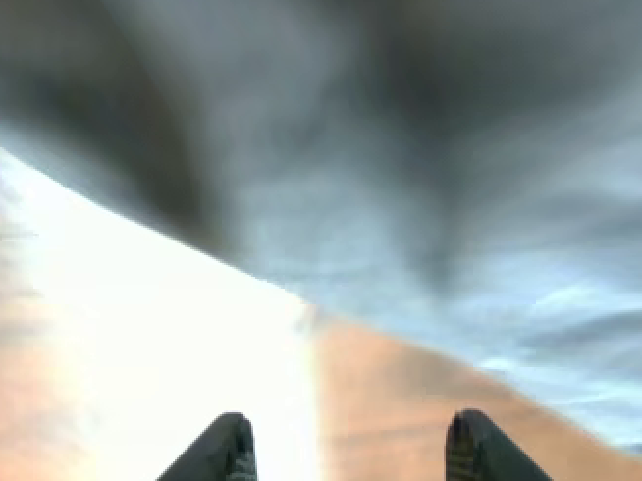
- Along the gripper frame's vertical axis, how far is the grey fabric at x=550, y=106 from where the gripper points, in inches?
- Up: 1.2 in
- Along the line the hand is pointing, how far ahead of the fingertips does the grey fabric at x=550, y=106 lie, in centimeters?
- 7.1 cm
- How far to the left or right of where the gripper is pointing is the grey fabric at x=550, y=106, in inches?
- Right: 1.8 in
